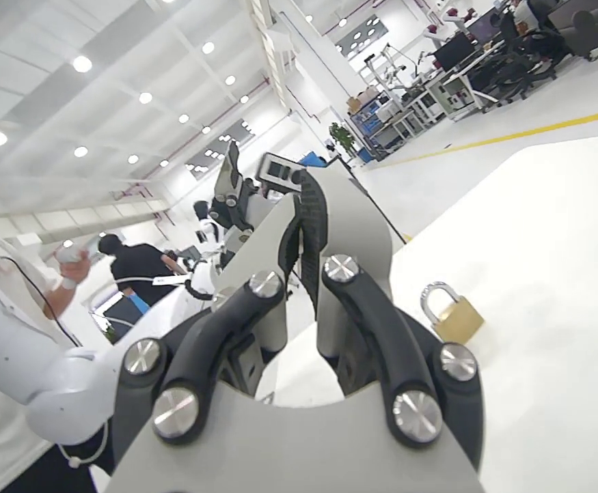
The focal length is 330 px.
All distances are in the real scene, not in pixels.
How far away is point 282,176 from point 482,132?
169.63 inches

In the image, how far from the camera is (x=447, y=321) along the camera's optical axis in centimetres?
32.8

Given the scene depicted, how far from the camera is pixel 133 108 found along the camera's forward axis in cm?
454.8

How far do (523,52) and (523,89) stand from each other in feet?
1.600

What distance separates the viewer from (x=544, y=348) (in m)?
0.263

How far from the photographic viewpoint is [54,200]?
511.8 cm

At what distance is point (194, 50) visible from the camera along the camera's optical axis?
4.239 meters

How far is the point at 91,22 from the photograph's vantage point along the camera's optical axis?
2.842 m

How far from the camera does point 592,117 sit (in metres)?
2.116

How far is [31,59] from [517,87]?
559.3 centimetres

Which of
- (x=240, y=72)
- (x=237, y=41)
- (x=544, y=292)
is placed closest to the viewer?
(x=544, y=292)

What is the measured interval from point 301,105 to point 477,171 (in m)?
4.211

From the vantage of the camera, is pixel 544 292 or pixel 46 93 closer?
pixel 544 292

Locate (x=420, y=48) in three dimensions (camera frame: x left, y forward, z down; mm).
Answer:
(-2470, 5920, -3894)

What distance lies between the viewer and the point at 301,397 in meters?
0.479

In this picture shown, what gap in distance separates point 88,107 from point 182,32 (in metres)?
1.615

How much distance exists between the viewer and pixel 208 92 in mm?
5387

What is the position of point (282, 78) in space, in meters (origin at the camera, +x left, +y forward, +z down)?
(0.252, 5.744, -3.154)

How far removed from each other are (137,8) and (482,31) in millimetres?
4588

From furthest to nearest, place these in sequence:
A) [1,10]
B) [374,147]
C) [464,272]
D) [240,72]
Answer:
[374,147] > [240,72] > [1,10] > [464,272]

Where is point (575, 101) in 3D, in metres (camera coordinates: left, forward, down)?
(-2.362, 2.561, -1.207)

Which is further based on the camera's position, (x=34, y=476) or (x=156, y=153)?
(x=156, y=153)

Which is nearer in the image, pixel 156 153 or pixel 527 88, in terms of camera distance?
pixel 527 88
